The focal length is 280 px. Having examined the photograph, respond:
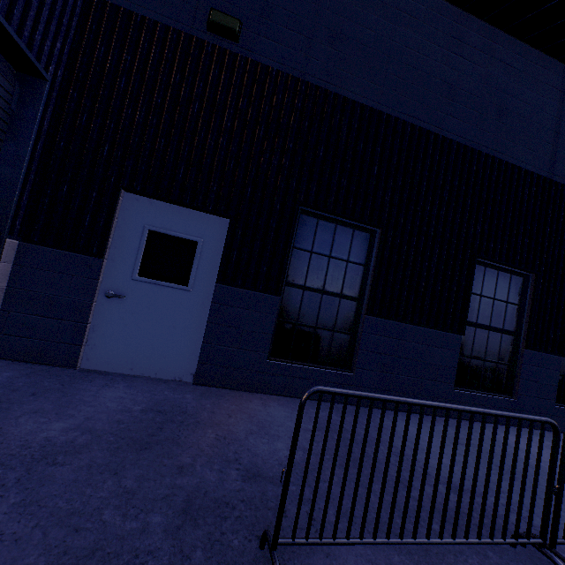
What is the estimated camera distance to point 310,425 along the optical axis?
3.53 m

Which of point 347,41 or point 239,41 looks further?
point 347,41

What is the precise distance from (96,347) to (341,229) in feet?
13.4

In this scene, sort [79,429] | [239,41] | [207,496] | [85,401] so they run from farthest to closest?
[239,41] > [85,401] > [79,429] > [207,496]

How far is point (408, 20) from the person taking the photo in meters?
5.05

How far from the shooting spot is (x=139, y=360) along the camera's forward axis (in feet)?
13.1

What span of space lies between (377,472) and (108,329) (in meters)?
3.73

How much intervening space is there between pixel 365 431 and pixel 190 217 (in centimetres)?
365

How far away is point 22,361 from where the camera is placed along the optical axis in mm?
3596

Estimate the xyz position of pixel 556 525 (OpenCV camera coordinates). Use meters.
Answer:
(1.91, 1.69, 1.97)

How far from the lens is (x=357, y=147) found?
4.76m

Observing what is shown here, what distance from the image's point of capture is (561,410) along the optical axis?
571 centimetres

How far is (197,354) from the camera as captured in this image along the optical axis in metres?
4.18

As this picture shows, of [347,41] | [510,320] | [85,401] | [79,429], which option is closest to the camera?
[79,429]

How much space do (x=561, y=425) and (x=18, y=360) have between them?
370 inches

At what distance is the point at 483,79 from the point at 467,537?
23.4 ft

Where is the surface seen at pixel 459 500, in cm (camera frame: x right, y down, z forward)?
(112, 138, 178)

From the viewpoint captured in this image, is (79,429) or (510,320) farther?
(510,320)

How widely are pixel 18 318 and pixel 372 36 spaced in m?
6.90

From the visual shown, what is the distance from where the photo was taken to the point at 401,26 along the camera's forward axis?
5.01 m

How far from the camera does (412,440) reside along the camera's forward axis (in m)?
3.70

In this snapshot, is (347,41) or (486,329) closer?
(347,41)

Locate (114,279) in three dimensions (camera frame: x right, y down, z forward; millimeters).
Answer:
(-2344, -43, 3938)
